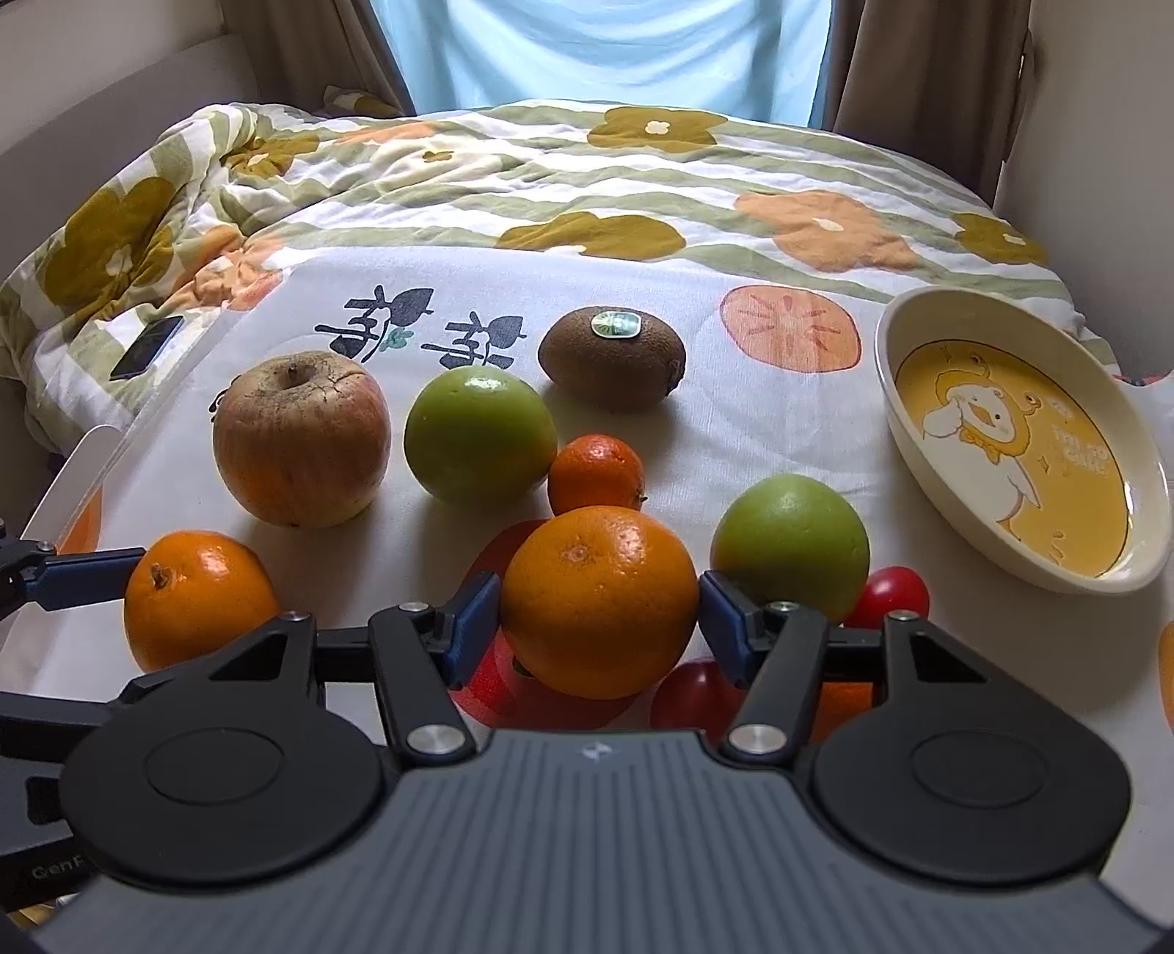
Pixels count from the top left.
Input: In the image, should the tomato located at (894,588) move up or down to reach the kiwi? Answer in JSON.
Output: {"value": "up"}
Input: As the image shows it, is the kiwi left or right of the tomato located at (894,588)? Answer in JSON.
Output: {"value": "left"}
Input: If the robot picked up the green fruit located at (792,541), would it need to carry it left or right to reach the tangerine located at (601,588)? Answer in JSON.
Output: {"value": "left"}
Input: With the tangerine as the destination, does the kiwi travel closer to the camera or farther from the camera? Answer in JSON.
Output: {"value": "closer"}
